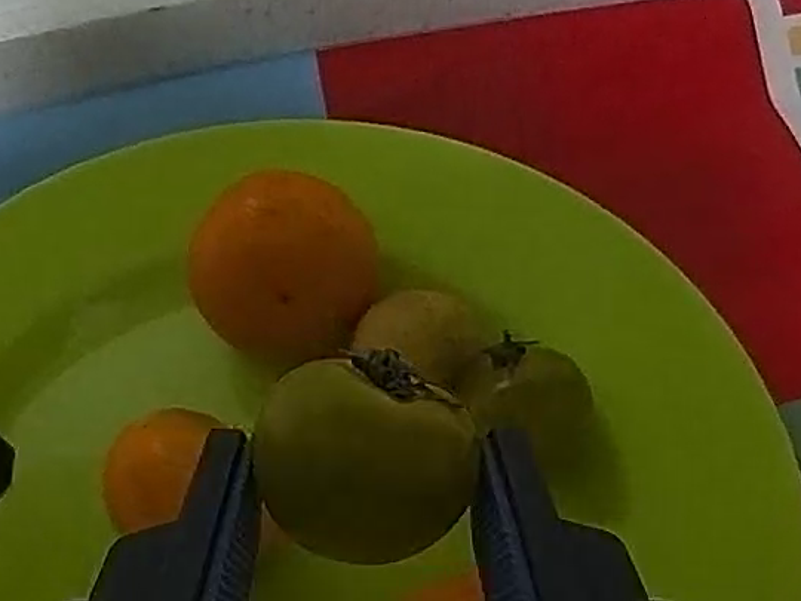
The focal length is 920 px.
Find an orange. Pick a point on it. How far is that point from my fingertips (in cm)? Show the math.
Where the fingertips would meet: at (372, 460), depth ≈ 12.9 cm
Orange: at (281, 255), depth ≈ 18.3 cm
Ahead = object depth − fingertip depth = 18.3 − 12.9 = 5.4 cm
Right of the fingertips ≈ -1.8 cm
Down from the fingertips ≈ -2.7 cm
Straight-line distance = √(ahead² + right² + down²) = √(5.4² + (-1.8)² + (-2.7)²) = 6.3 cm
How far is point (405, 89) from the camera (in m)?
0.241
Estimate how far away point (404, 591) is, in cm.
16.5
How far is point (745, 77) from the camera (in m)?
0.241
